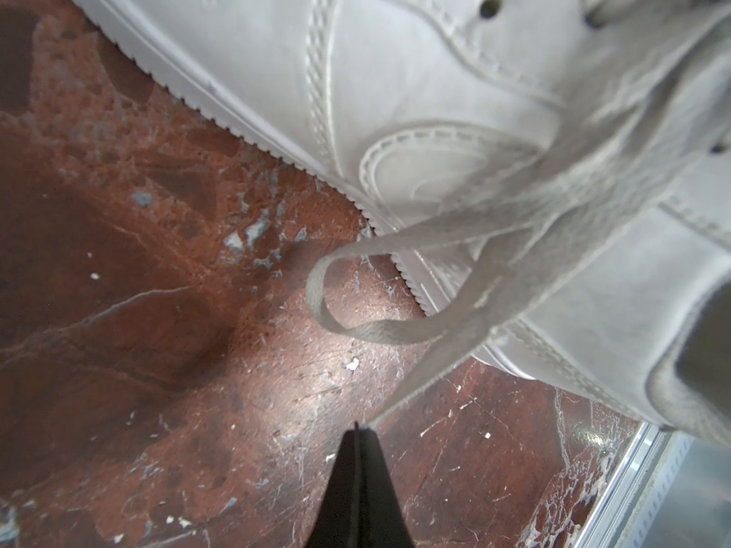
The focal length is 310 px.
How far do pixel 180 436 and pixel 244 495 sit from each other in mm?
38

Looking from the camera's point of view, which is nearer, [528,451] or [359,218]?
[359,218]

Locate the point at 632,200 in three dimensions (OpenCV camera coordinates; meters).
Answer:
(0.044, -0.011, 0.051)

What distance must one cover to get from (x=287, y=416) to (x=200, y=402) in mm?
36

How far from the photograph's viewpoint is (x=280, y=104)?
7.2 centimetres

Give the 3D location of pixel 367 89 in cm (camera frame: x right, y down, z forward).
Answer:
(0.0, -3.4, 6.0)

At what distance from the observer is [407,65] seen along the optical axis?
56 millimetres

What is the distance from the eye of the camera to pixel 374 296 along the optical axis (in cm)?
14.5

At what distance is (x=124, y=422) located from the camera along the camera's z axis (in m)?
0.10

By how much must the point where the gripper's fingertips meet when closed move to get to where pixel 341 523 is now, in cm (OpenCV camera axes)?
(-0.3, -0.4, -3.3)

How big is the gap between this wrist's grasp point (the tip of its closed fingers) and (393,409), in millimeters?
67

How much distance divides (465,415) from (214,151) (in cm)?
18.3

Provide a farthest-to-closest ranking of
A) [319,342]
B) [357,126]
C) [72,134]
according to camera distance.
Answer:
[319,342]
[72,134]
[357,126]

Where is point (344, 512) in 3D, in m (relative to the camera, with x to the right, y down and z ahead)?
(-0.004, 0.046, 0.063)

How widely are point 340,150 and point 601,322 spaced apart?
6.9 cm

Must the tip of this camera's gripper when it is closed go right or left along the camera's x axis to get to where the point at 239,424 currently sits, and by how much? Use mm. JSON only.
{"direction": "left", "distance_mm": 49}

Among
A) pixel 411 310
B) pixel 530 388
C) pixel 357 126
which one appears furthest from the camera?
pixel 530 388

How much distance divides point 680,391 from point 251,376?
5.23 inches

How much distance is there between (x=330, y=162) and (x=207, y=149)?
0.175 feet

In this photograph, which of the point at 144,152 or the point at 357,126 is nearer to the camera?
the point at 357,126

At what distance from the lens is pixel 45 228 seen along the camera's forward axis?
8.9 centimetres

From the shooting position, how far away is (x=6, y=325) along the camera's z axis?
3.45 inches

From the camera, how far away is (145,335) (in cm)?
10.4

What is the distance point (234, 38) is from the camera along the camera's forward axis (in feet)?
0.21

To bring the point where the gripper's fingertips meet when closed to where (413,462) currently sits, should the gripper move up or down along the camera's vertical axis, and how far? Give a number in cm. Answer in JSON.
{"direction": "down", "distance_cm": 4.7}

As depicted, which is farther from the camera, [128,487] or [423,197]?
[128,487]

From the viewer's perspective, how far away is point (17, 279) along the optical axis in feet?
0.29
